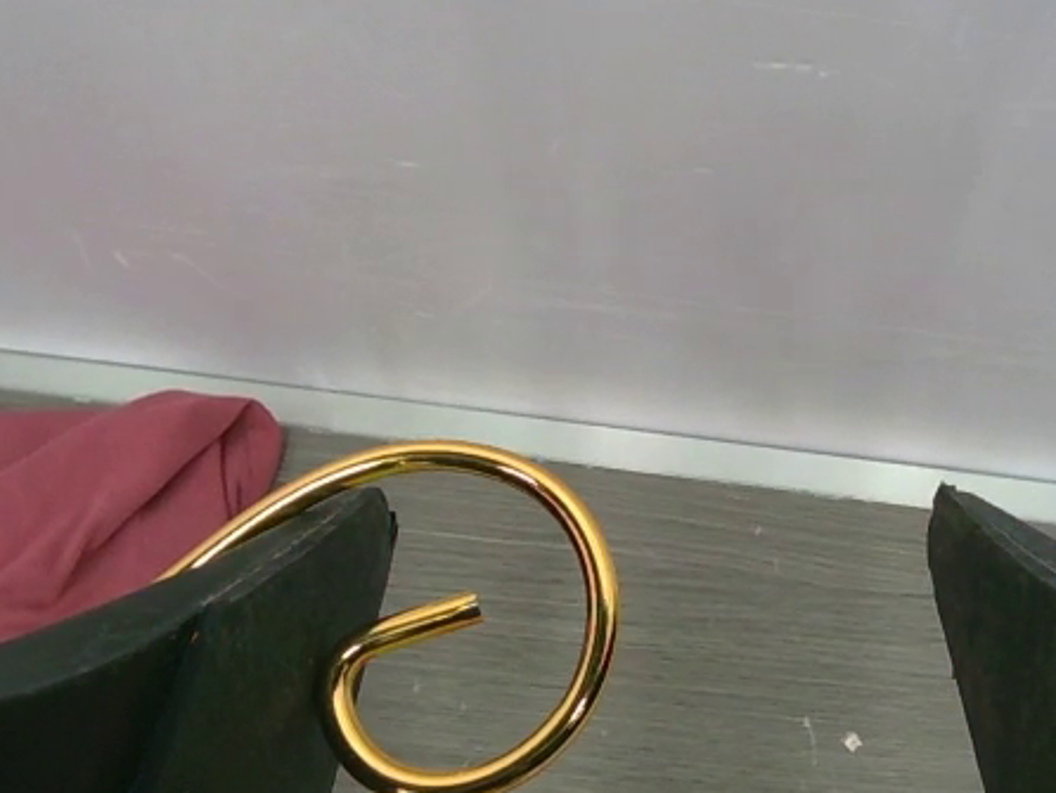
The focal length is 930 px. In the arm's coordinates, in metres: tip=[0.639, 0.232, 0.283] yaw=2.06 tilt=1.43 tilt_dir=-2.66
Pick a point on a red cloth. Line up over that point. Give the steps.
Red cloth: pixel (62, 507)
Going straight down, the gripper lands at: (625, 785)
Gap right in the image: about -0.229 m
Gap up in the image: about 0.096 m
Image right, in the arm's axes = (cos(yaw), sin(yaw)) = (cos(2.06), sin(2.06)) = (-0.470, 0.883)
Image up, in the arm's axes = (-sin(yaw), cos(yaw)) = (-0.883, -0.470)
Move = gap right * image right + gap up * image up = -0.229 * (-0.470, 0.883) + 0.096 * (-0.883, -0.470) = (0.023, -0.247) m
New position = tip + move = (0.639, 0.232) + (0.023, -0.247) = (0.662, -0.015) m
Length of the move = sqrt(0.023^2 + (-0.247)^2) = 0.248 m
Lined up before moving (within 0.02 m)? 0.248 >= 0.02, so no
